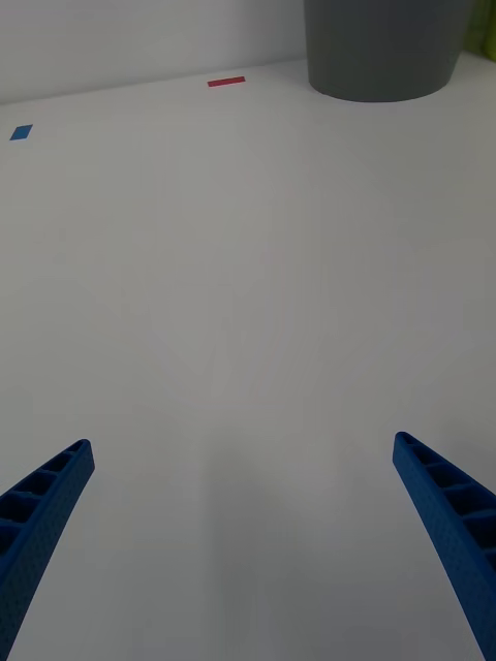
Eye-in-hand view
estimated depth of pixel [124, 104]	18.8 inches
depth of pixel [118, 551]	6.1 inches
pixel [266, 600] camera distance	5.5 inches
